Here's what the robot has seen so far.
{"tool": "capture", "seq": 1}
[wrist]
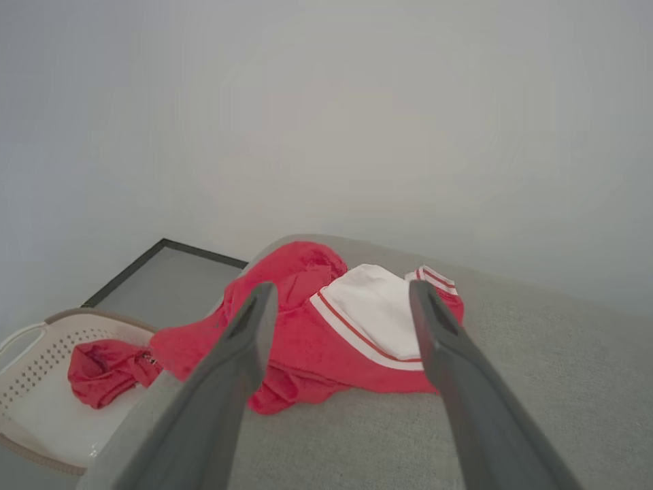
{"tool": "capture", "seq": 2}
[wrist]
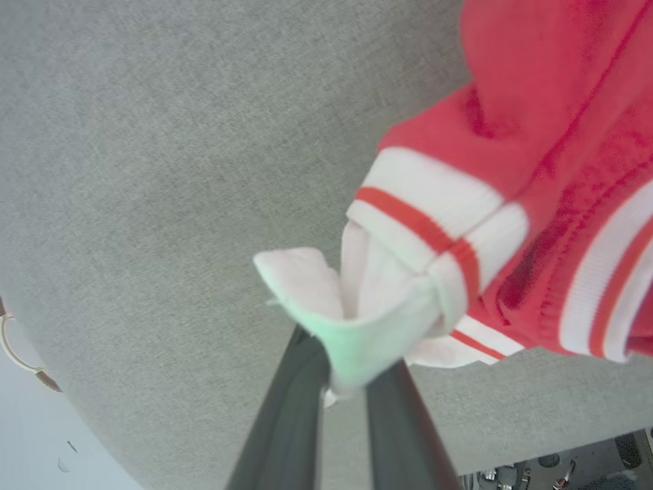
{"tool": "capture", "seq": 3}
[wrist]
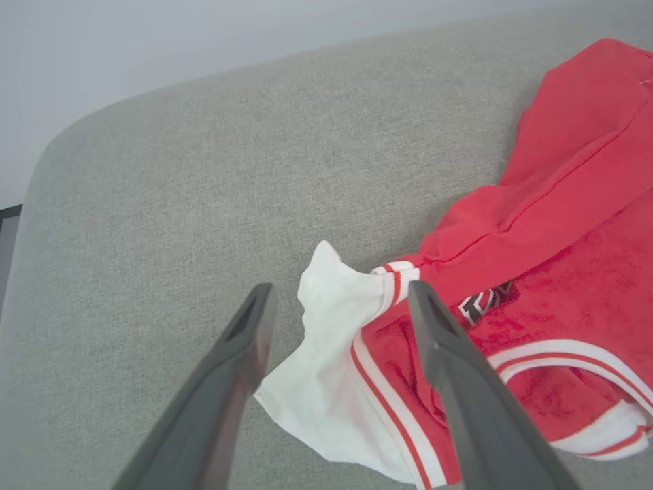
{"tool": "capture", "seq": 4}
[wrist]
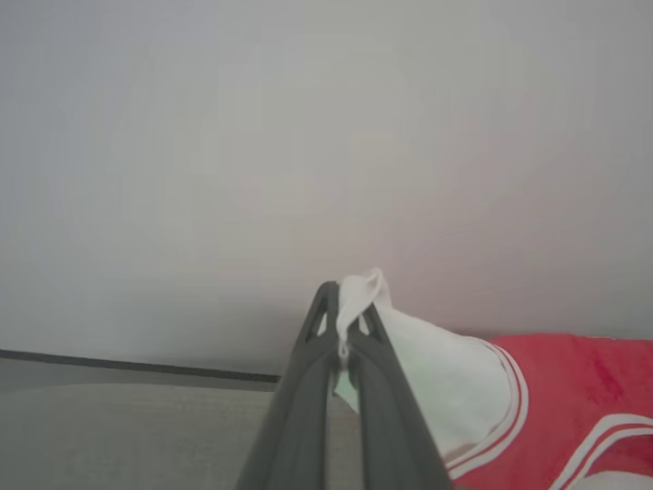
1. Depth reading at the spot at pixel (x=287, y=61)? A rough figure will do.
Approximately 258 millimeters
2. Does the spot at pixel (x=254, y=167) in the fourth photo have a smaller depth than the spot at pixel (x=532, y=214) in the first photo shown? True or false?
True
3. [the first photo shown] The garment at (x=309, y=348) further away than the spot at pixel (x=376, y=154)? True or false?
False
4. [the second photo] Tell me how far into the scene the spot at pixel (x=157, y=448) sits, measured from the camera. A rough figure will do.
Approximately 261 millimeters
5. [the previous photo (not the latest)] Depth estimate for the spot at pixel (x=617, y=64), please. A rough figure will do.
Approximately 206 millimeters
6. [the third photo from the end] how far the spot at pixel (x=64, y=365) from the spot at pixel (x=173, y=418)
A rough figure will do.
Approximately 106 millimeters
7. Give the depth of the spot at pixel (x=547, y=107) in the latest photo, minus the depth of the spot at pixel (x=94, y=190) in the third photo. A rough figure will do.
-64 millimeters
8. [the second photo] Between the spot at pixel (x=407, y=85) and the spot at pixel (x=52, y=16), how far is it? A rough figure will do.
Approximately 203 millimeters
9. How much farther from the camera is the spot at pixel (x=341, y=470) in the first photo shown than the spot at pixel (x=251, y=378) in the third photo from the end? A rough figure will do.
58 millimeters
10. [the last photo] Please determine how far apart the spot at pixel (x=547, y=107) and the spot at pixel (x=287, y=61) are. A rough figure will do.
Approximately 221 millimeters
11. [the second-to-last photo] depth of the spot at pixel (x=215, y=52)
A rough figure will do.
Approximately 507 millimeters
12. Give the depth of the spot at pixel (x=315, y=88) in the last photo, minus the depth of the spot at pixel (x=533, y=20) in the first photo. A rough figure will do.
-130 millimeters
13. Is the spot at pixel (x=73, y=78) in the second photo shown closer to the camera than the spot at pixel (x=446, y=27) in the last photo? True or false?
True
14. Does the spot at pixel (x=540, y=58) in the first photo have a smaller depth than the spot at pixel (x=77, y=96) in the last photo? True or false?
False
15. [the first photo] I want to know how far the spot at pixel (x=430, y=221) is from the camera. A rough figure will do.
Approximately 623 millimeters
